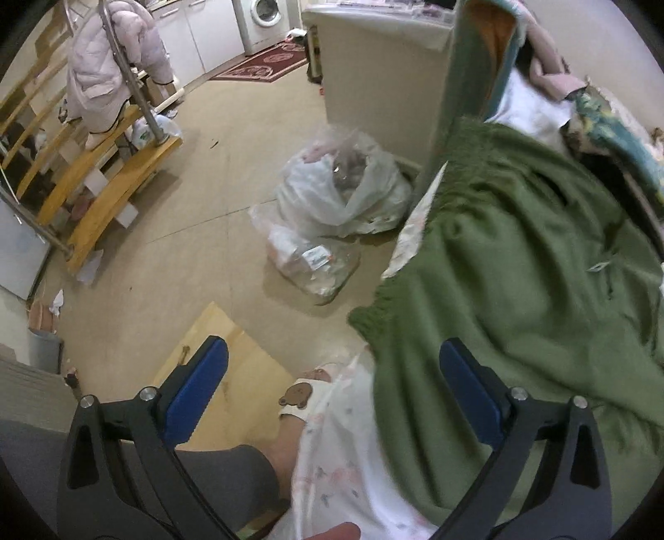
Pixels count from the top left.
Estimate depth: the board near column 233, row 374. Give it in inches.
The depth is 18.9 inches.

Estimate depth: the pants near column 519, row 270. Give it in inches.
The depth is 6.7 inches.

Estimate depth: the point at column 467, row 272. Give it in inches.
The depth is 6.8 inches.

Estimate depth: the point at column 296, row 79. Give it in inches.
The depth is 50.9 inches.

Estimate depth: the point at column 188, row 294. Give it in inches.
The depth is 27.9 inches.

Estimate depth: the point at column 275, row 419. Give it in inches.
The depth is 17.1 inches.

